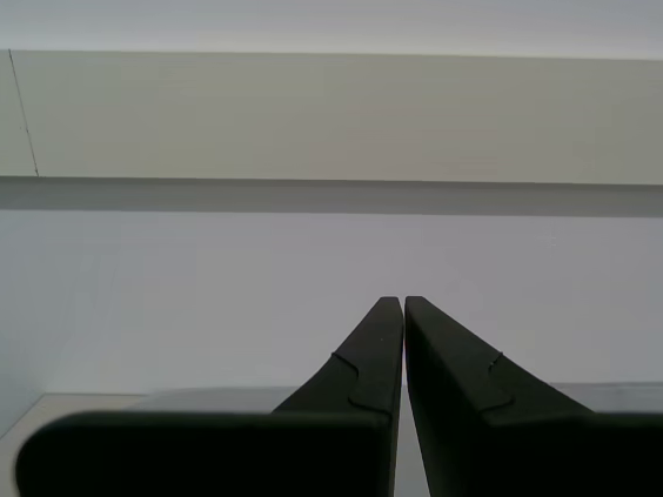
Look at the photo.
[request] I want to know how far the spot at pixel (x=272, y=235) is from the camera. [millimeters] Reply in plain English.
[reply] Relative to the camera, the spot at pixel (x=272, y=235) sits at a depth of 552mm.
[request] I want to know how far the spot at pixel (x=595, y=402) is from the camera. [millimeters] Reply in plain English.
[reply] The camera is separated from the spot at pixel (x=595, y=402) by 578mm.
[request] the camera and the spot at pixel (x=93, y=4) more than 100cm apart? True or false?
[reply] False
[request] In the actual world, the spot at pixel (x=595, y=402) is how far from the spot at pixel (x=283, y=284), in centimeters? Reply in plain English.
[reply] The spot at pixel (x=595, y=402) and the spot at pixel (x=283, y=284) sit about 42.8cm from each other.
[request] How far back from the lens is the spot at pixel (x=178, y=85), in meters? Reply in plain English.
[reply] The estimated depth of the spot at pixel (x=178, y=85) from the camera is 0.449m.
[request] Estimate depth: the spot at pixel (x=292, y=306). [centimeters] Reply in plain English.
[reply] In camera coordinates, the spot at pixel (x=292, y=306) has a depth of 58.8cm.
